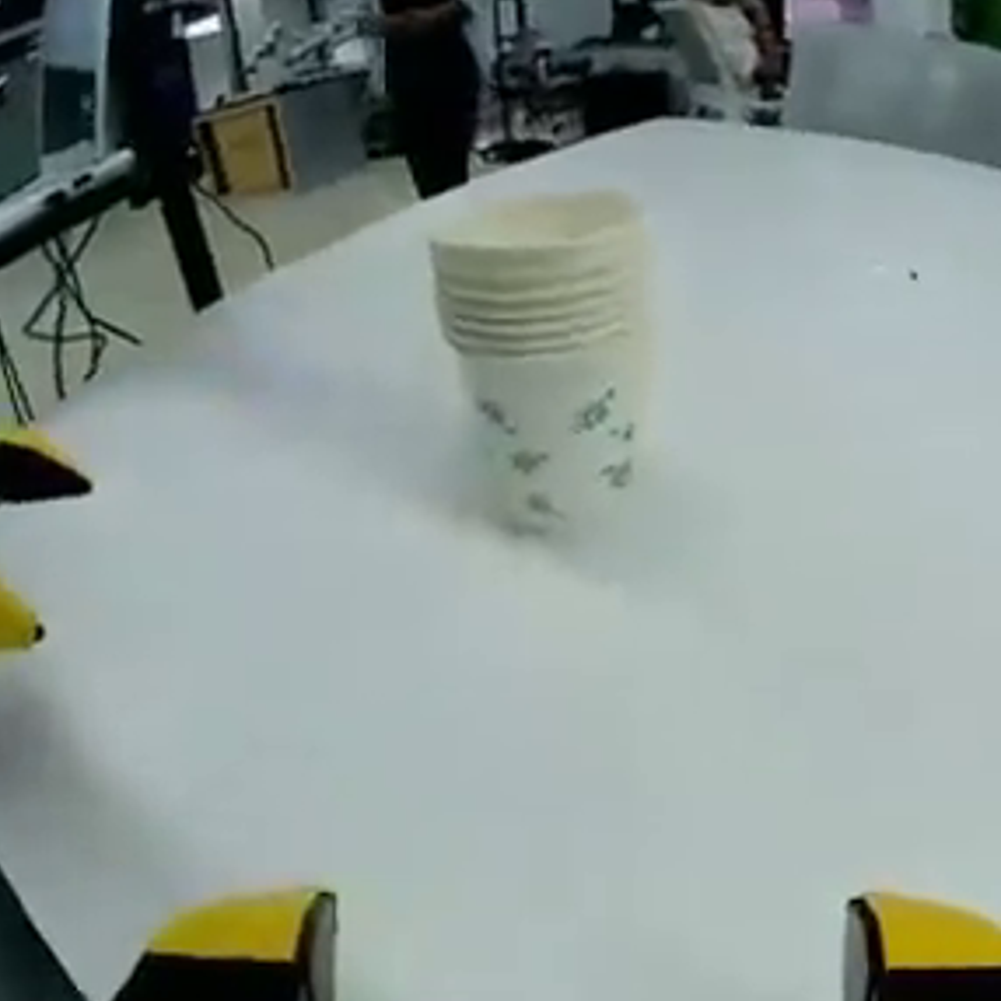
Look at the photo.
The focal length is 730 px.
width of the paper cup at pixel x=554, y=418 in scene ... 6.0 centimeters
